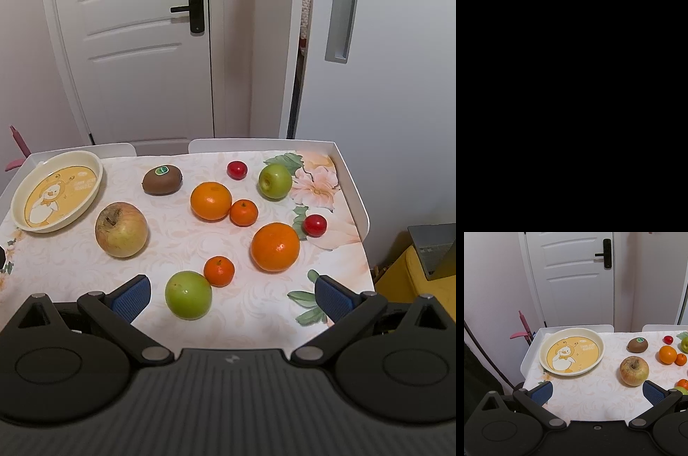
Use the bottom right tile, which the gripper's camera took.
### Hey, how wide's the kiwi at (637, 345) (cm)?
About 6.2 centimetres.

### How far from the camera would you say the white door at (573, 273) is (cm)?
About 105.6 centimetres.

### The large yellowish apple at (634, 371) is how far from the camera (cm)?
About 29.2 centimetres.

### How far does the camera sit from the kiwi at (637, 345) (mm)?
About 382 millimetres.

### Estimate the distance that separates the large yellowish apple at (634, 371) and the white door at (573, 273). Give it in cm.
About 107.2 centimetres.

